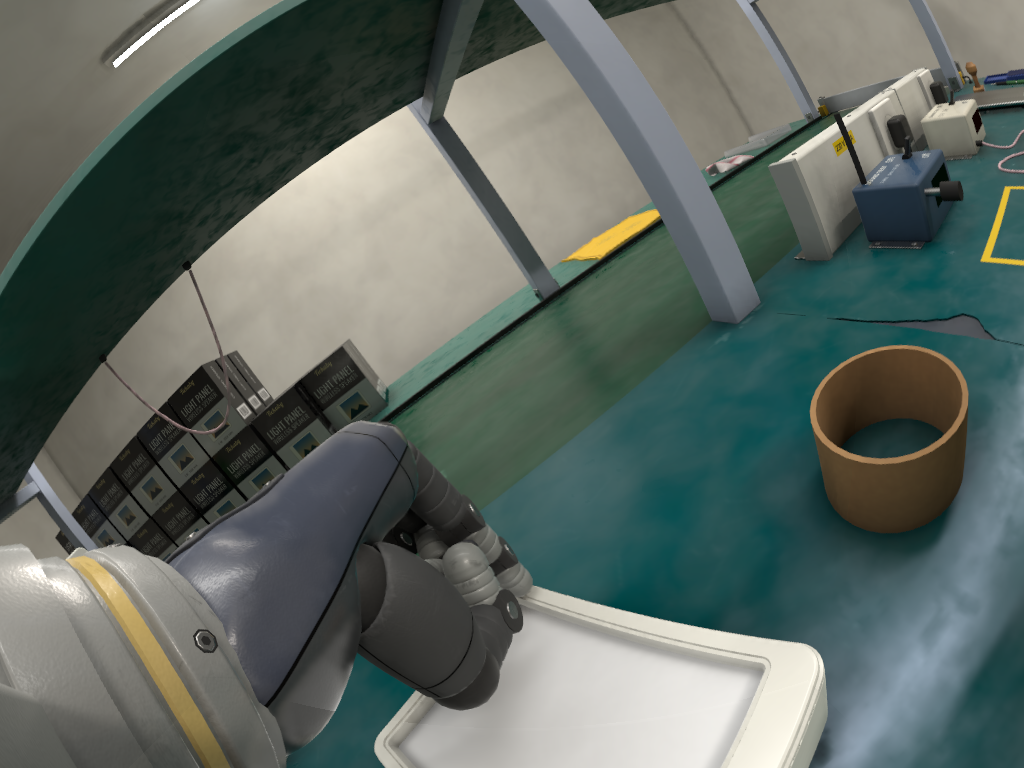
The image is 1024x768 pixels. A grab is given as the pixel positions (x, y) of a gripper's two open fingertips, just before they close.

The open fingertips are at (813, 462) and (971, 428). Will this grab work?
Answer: Yes

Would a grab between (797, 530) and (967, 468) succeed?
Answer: No

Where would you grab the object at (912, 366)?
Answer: [[813, 454], [972, 432]]

